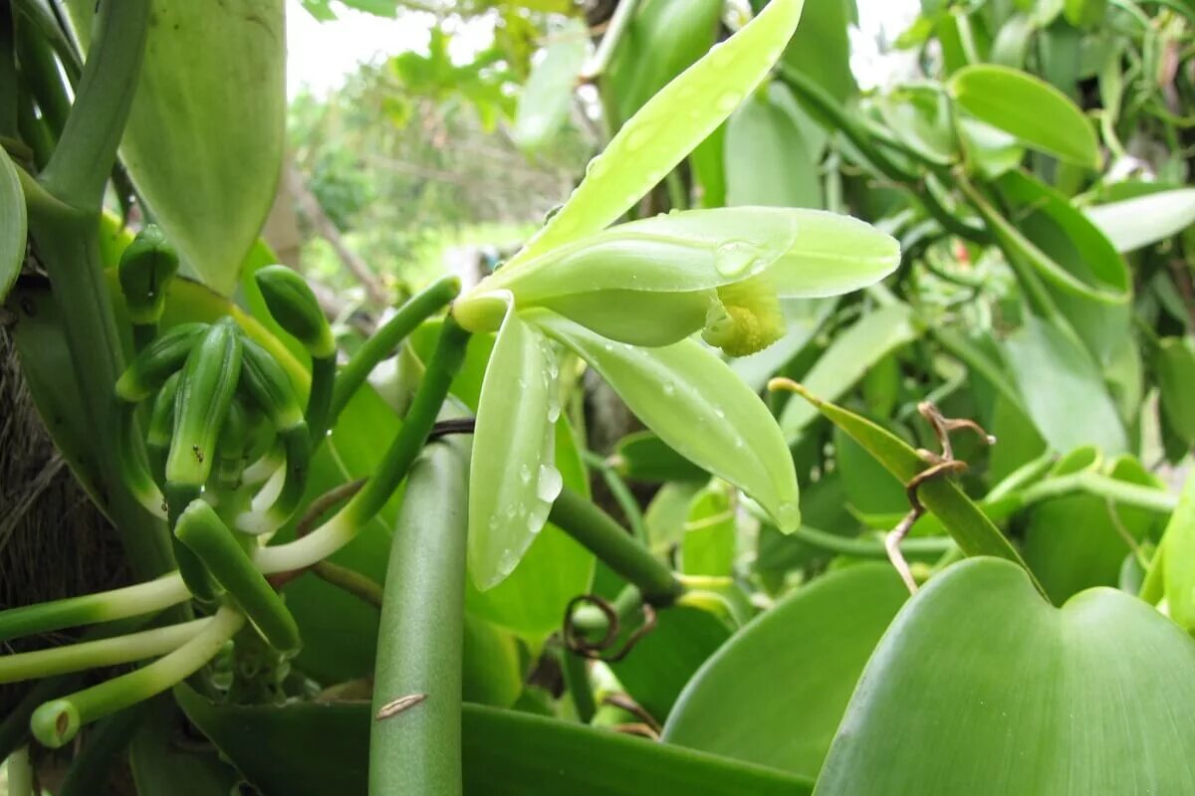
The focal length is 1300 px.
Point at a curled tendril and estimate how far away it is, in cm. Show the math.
Pixel: (609, 633)
Edges: (564, 630), (653, 629)
Size in pixels = √((653 − 564)² + (630 − 629)²) = 89 px
Actual size ≈ 1.6 cm
Depth = focal length × actual size / size in pixels = 1300 × 1.6 / 89 = 23.4 cm
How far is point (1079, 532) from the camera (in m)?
0.290
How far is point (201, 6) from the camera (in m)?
0.180
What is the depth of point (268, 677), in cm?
18.7
